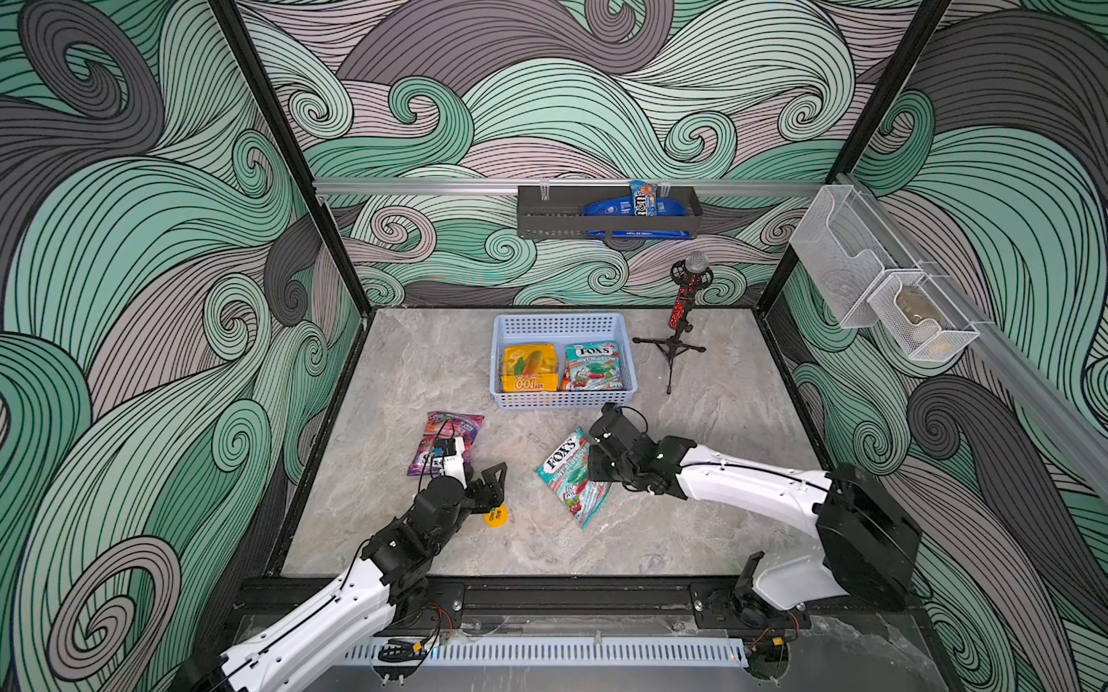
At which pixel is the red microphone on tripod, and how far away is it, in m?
(694, 273), 0.960 m
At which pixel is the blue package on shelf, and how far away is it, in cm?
(666, 206), 94.5 cm
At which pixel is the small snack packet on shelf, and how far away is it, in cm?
(644, 193), 92.5 cm
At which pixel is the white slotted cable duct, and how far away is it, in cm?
(722, 652), 70.5 cm
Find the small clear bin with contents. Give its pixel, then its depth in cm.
(927, 326), 64.7 cm
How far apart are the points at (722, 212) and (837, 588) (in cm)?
83.8
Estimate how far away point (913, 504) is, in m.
0.776
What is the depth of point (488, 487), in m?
0.744
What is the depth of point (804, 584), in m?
0.548
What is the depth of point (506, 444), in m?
0.961
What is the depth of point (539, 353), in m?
1.048
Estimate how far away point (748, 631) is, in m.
0.726
